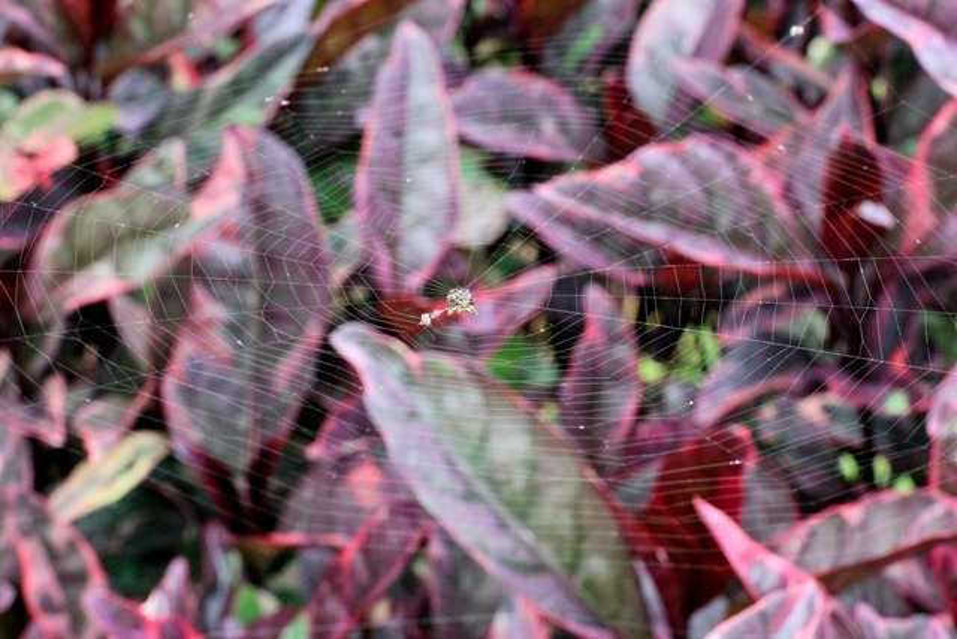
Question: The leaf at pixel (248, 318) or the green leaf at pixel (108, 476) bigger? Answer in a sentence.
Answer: Of the leaf at pixel (248, 318) and the green leaf at pixel (108, 476), the object with the longer maximum extent is the leaf.

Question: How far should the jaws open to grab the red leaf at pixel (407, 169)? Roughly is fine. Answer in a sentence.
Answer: The breadth of the red leaf at pixel (407, 169) is about 0.03 m.

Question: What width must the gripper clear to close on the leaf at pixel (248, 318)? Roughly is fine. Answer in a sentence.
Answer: The real-world width of the leaf at pixel (248, 318) is close to 0.04 m.

